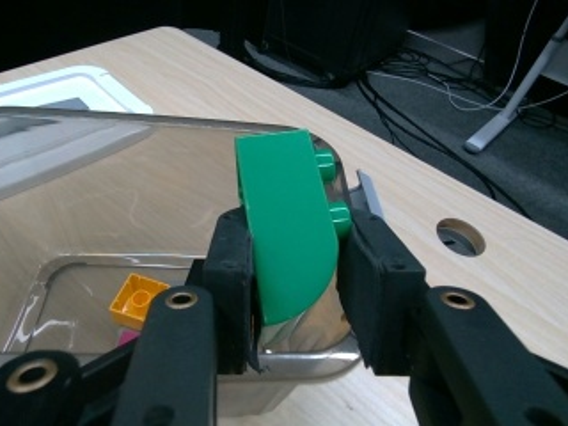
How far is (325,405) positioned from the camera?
10.56 inches

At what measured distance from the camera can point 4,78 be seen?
0.456 m

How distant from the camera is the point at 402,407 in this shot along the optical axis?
0.905 feet

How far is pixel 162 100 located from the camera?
48.1 cm

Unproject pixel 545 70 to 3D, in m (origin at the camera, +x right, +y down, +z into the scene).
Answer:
(1.087, -0.595, 1.653)

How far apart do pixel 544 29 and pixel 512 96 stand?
0.318m

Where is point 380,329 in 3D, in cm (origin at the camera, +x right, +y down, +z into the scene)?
(1.9, 2.3, 7.7)

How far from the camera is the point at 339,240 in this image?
9.4cm

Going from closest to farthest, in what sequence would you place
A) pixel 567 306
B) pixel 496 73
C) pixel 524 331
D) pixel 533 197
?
pixel 524 331 → pixel 567 306 → pixel 533 197 → pixel 496 73

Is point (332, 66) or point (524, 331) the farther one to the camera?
point (332, 66)

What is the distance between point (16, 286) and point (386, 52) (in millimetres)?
2117

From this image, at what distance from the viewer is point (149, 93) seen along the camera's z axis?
0.487 meters

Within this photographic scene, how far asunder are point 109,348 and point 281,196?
23.5cm

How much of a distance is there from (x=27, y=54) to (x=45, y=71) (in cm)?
39.7

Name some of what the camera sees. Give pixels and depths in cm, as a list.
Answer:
- green brick [288,226]: 8.9 cm

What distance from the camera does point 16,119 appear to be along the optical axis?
22.7cm

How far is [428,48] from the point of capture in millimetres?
2186

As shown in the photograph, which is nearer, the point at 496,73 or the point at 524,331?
the point at 524,331
